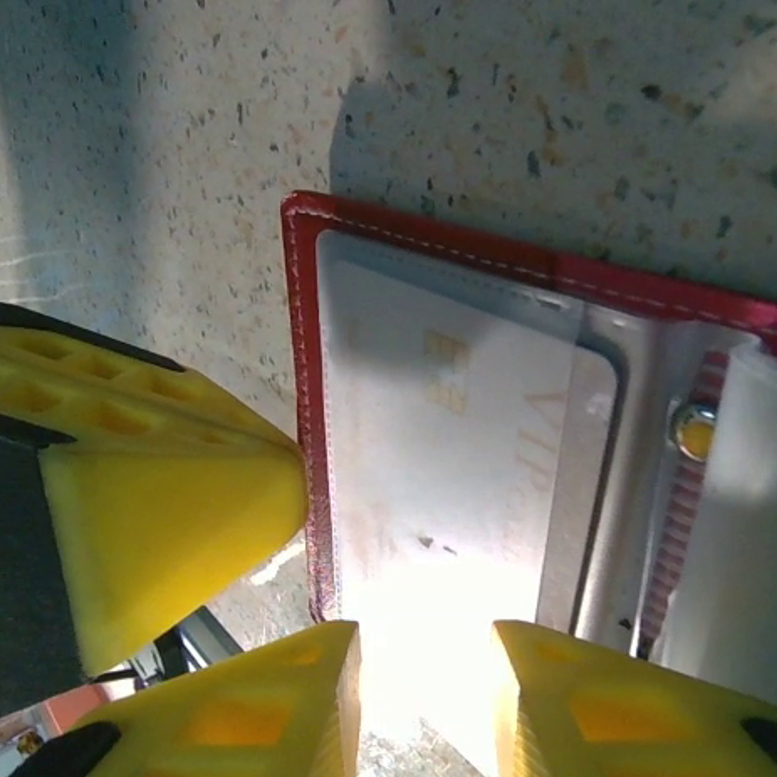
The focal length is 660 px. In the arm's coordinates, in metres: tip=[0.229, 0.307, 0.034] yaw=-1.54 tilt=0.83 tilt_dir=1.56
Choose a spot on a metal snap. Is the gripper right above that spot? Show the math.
Metal snap: at (693, 433)
Where the gripper would land: (501, 600)
Offset right in the image ≈ 0.024 m
Offset up in the image ≈ 0.037 m
Image right, in the arm's axes = (cos(yaw), sin(yaw)) = (cos(-1.54), sin(-1.54)) = (0.031, -1.000)
Image up, in the arm's axes = (-sin(yaw), cos(yaw)) = (1.000, 0.031)
Move = offset right × image right + offset up × image up = 0.024 × (0.031, -1.000) + 0.037 × (1.000, 0.031) = (0.038, -0.023) m
Target = tip + move = (0.229, 0.307) + (0.038, -0.023) = (0.267, 0.284) m
Length of the move = √(0.038² + (-0.023)²) = 0.044 m
Lined up (within 0.02 m)? 0.044 ≥ 0.02, so no
